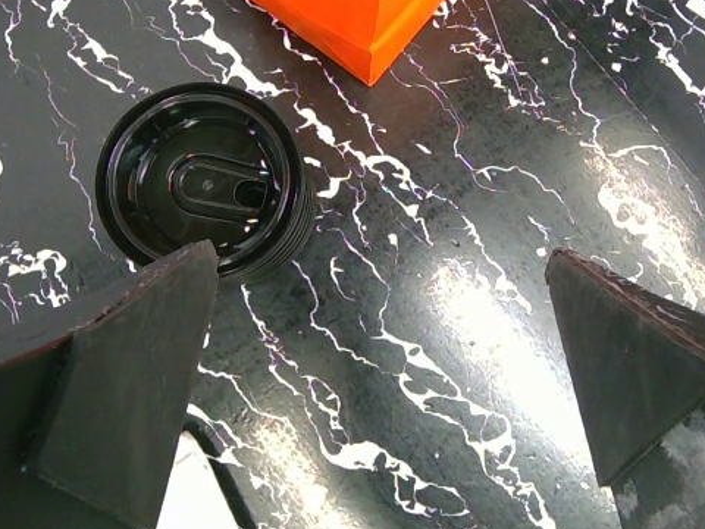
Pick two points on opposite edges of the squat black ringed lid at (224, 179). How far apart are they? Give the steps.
Physical size ~ 9.3 cm
Opposite edges: (99, 163), (310, 190)
Apparent size = sqrt((310 - 99)**2 + (190 - 163)**2) = 213 px
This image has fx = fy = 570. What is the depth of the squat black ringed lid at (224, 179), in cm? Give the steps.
Distance from the camera = focal length * physical size / apparent size = 570 * 9.3 / 213 = 24.9 cm
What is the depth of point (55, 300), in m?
0.32
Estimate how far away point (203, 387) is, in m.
0.32
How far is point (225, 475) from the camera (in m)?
0.31
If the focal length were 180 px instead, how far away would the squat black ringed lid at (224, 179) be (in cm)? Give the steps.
Distance from the camera = focal length * physical size / apparent size = 180 * 9.3 / 213 = 7.9 cm
